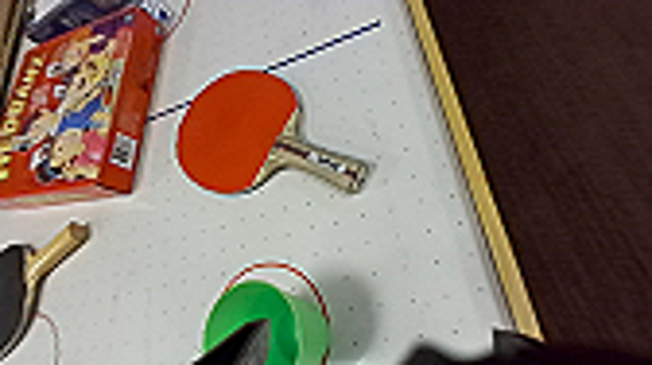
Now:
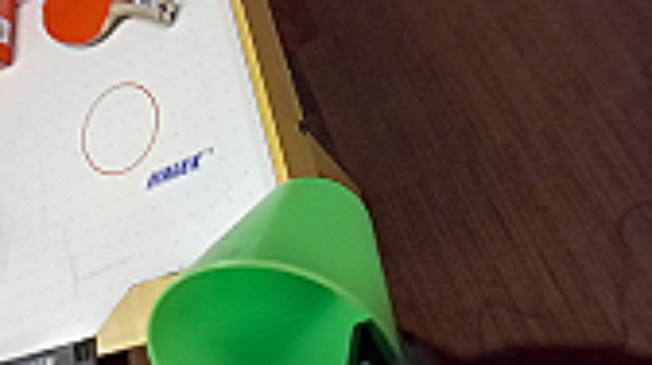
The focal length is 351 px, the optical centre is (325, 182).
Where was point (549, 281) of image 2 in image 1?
out of view
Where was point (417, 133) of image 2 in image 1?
[553, 260]
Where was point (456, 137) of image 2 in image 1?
[610, 274]
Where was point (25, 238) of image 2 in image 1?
out of view
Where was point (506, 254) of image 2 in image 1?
out of view
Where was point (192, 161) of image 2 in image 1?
out of view
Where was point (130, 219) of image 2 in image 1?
out of view
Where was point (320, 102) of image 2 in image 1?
hidden
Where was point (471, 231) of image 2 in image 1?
out of view
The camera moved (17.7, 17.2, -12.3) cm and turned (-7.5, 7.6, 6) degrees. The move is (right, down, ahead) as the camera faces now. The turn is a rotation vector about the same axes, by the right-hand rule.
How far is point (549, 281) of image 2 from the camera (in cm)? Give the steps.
Same point in image 1: out of view, so can't triangulate
Depth ≈ 92.1 cm
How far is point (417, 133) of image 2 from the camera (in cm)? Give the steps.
Same point in image 1: (553, 260)
Lens distortion: small
Corrected for the turn = (553, 260) rotated by (7.5, -7.6, -6) degrees = (493, 189)
Disparity in x = 493 − 417 = 76 px
Pixels from centre = 493 − 325 = 168 px
Depth = (focal length × move right − pixels from centre × move ahead) / disparity = (351 × 17.7 − 168 × (-12.3)) / 76 = (6212.7 − (-2066.4)) / 76 = 8279.1 / 76 = 108.9 cm
